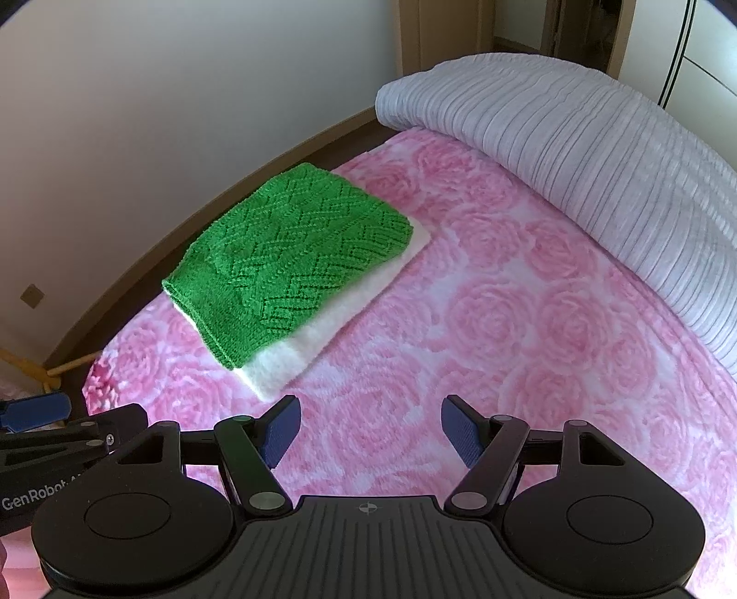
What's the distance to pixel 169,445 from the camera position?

Approximately 72 mm.

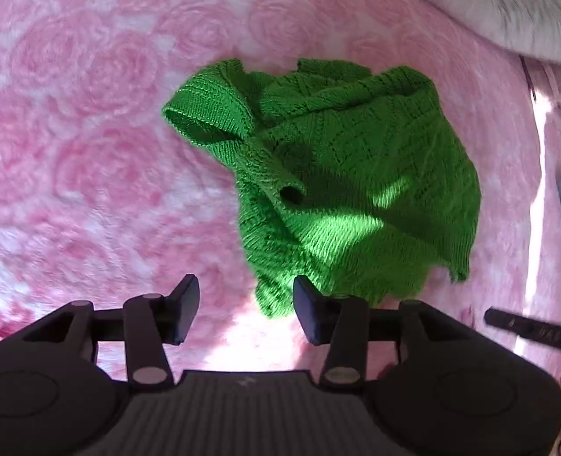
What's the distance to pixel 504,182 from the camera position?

Approximately 543 mm.

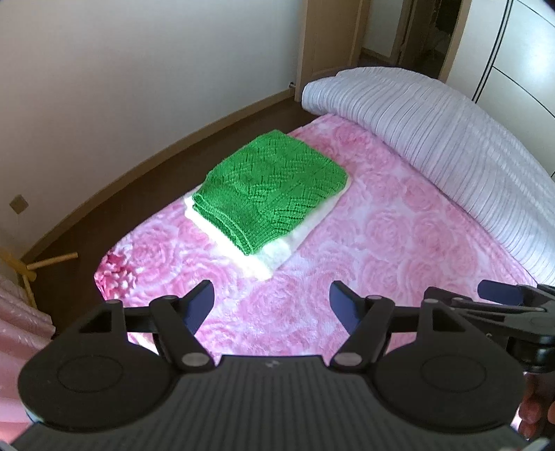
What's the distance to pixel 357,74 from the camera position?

Approximately 833 mm.

